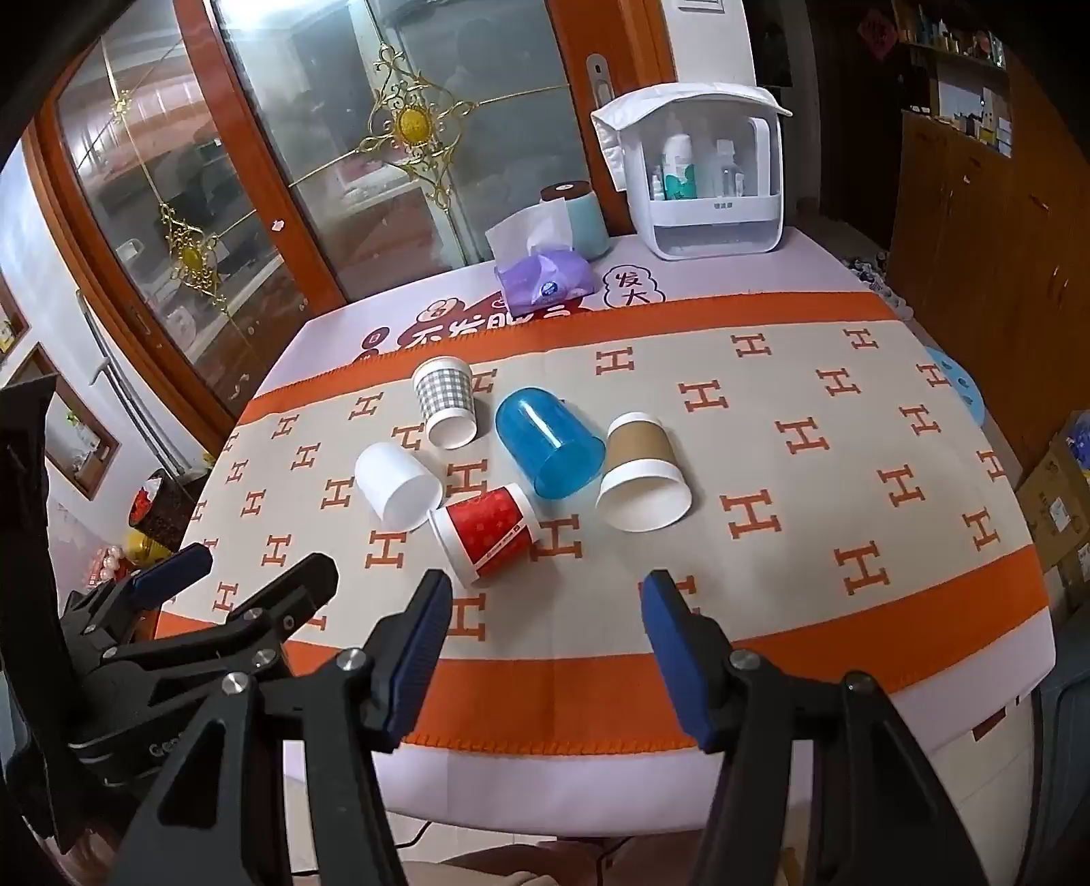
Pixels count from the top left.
If I poke the right side of the brown paper cup at pixel (645,493), as seen in the image, does it move closer to the white cup at pixel (395,484)? Format: JSON
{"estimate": "yes"}
With x increasing to the right across the image, is the x-coordinate of the brown paper cup at pixel (645,493) less than that of the white cup at pixel (395,484)? Format: JSON
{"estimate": "no"}
